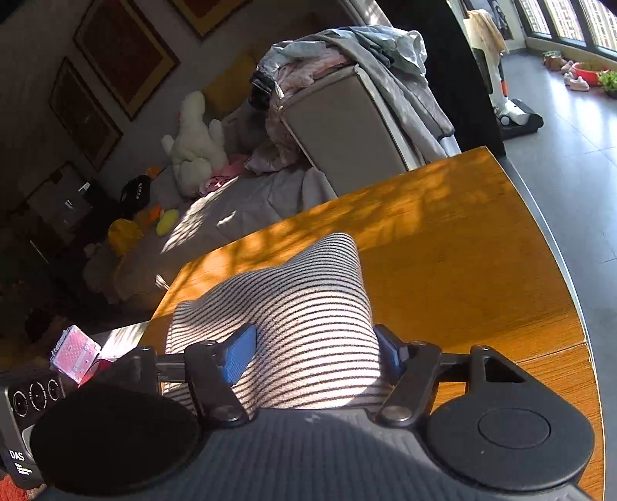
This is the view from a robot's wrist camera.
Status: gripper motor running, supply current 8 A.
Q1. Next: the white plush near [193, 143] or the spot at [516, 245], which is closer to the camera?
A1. Closer: the spot at [516, 245]

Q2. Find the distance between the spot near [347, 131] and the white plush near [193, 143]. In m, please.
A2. Looks like 1.08 m.

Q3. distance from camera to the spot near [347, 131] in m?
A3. Close to 0.67 m.

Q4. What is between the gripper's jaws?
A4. A piece of striped fabric is between the gripper's jaws.

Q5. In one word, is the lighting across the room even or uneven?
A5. Uneven

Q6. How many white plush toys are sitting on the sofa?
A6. There is one white plush toy on the sofa.

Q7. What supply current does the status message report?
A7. The reported supply current is 8 A.

